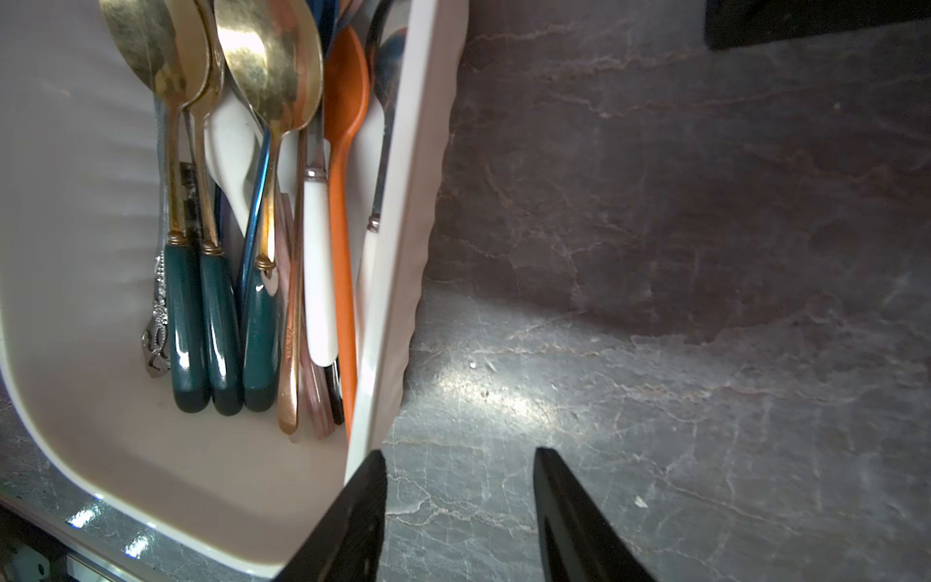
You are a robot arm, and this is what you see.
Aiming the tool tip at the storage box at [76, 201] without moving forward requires 17.8 cm to the left and 5.4 cm up.
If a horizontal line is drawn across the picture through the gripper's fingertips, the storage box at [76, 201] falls above it.
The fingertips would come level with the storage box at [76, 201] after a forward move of 8.6 cm.
